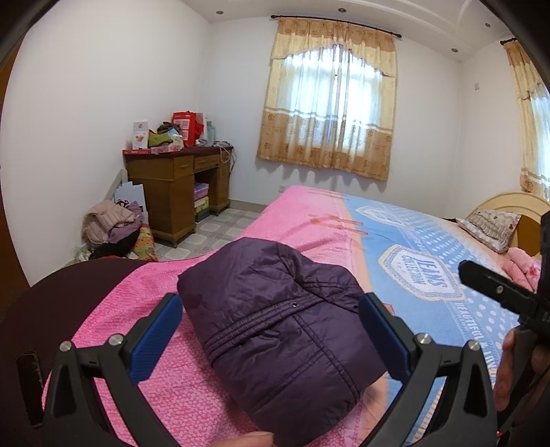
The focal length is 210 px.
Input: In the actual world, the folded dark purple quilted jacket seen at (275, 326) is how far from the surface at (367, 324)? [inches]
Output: Looks like 4.9 in.
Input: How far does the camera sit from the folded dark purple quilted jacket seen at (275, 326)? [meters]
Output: 0.197 m, roughly.
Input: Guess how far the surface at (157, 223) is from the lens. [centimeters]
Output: About 160.5 cm.
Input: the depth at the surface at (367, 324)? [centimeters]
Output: I'd say 9.1 cm.
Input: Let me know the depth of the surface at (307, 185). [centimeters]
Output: Roughly 231.1 cm from the viewpoint.
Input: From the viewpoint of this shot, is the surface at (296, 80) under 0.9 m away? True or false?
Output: False
